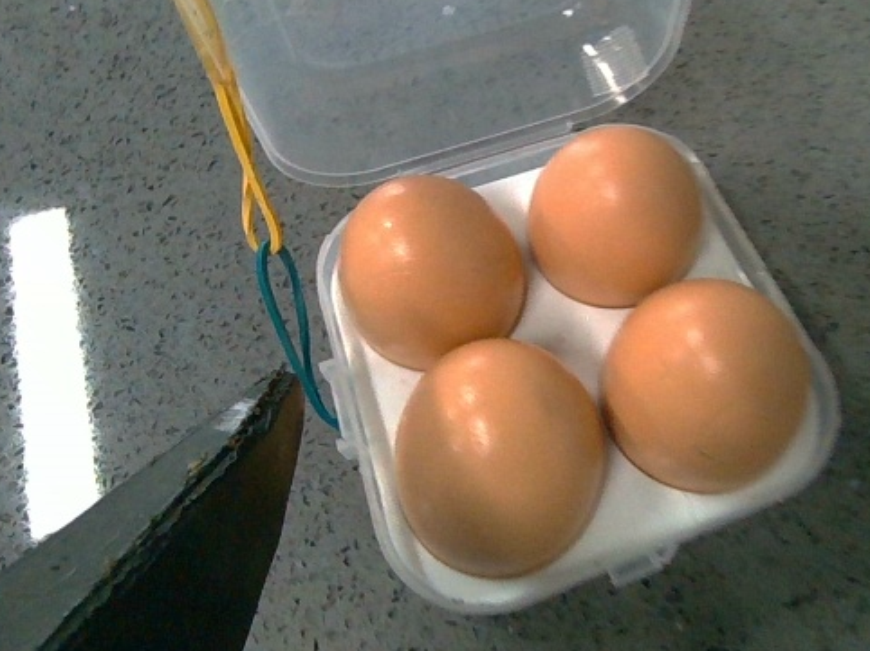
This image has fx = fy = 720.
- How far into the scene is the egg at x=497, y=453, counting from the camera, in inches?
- 5.0 in
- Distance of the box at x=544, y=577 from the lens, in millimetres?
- 138 mm
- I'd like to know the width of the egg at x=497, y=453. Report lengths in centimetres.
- 4.2 cm
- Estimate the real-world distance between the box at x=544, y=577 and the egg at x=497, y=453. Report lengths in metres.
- 0.031 m
